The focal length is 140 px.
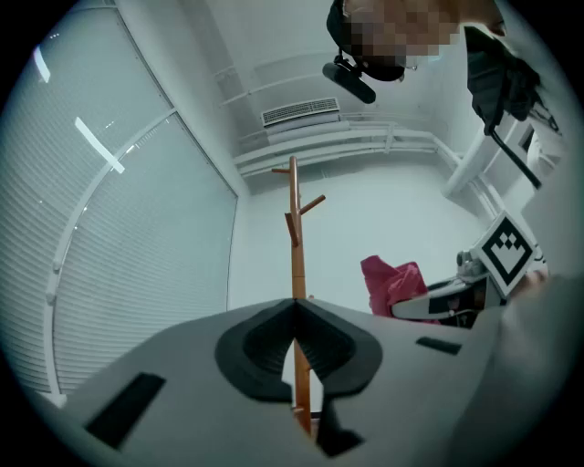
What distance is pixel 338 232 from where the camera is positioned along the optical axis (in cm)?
118.7

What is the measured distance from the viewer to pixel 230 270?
3.321 feet

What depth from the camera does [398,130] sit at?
3.384ft

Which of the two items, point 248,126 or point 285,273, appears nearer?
point 285,273

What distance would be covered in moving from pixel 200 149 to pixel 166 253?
0.792m

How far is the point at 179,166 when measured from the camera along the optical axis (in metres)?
0.643

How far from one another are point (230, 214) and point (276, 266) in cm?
61.9

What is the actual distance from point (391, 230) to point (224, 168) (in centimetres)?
163.0

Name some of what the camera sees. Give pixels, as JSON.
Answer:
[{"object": "wooden pole", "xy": [297, 249]}]

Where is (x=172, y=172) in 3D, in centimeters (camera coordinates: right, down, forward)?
(-67.0, -33.3, 59.7)

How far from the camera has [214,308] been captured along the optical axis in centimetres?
76.5

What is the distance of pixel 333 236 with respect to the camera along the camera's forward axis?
1.180 metres

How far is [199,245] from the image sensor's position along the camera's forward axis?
76.6cm

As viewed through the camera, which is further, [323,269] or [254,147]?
[254,147]

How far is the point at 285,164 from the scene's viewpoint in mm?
1394

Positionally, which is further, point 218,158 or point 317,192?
point 317,192

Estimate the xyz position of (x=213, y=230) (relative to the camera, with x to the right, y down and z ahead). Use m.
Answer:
(-0.573, -0.011, 0.921)

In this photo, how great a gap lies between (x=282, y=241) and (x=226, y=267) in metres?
0.536
